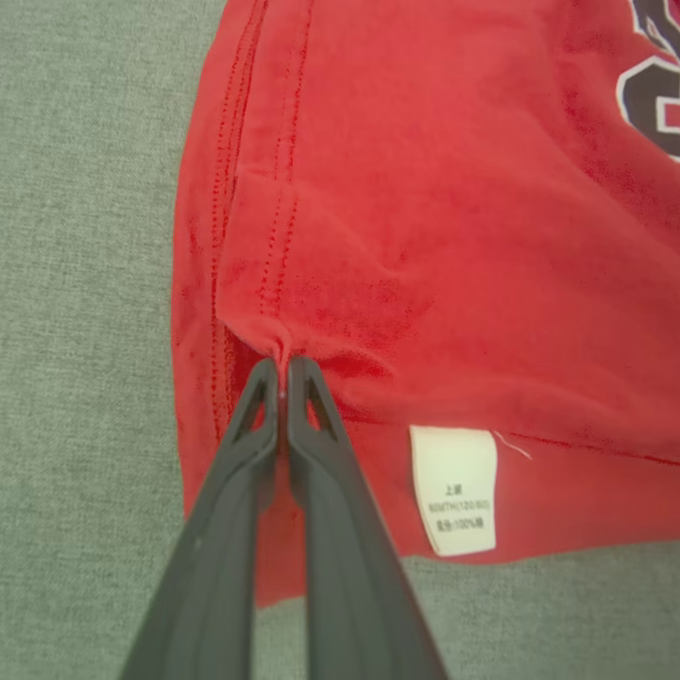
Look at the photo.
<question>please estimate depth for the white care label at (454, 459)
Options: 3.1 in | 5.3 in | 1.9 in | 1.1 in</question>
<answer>5.3 in</answer>
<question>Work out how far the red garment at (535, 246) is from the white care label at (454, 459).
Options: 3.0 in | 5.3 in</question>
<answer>3.0 in</answer>
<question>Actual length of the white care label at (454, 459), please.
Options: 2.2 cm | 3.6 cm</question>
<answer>3.6 cm</answer>
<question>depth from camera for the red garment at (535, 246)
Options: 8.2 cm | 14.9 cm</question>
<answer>14.9 cm</answer>
